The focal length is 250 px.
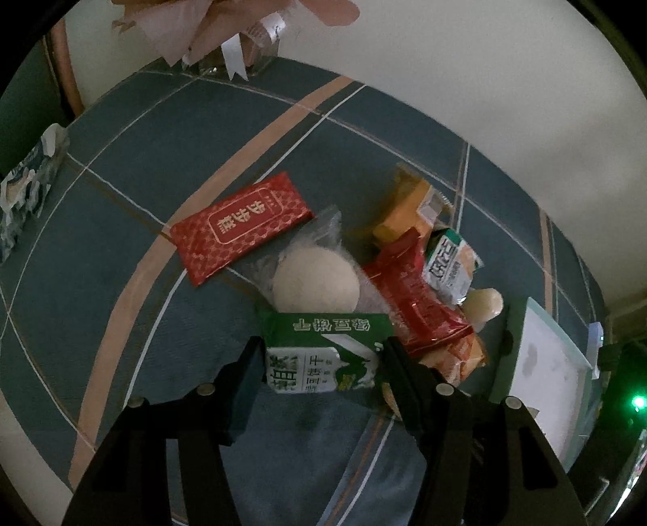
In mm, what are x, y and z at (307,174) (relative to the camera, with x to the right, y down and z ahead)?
(-15, -101, 228)

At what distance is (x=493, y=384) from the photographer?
0.196 metres

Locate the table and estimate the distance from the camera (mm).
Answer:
(122, 170), 189 mm

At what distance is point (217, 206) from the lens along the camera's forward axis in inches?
7.44

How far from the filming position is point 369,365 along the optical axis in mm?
112

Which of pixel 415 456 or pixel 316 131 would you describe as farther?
pixel 316 131

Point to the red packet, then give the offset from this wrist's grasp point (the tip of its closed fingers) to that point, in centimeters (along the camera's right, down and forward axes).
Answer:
[417, 291], offset (6.2, -2.6, 2.5)

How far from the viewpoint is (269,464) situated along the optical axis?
0.142 meters

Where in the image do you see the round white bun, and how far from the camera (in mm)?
(315, 279), 142 mm

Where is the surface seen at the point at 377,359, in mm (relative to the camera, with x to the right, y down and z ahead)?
(26, 39, 111)

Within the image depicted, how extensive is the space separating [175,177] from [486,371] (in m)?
0.369

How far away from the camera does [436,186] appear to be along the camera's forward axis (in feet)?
0.862

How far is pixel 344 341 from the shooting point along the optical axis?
4.30 inches

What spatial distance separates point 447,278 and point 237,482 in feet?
0.778

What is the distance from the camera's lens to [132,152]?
198mm

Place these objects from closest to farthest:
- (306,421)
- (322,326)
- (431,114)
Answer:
(322,326) < (306,421) < (431,114)

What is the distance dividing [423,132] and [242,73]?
277 millimetres

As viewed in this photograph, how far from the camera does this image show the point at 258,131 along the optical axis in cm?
23.7

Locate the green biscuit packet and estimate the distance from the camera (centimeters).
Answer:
(323, 356), 10.5 centimeters

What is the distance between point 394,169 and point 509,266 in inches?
7.50

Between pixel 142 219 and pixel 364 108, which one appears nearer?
pixel 142 219
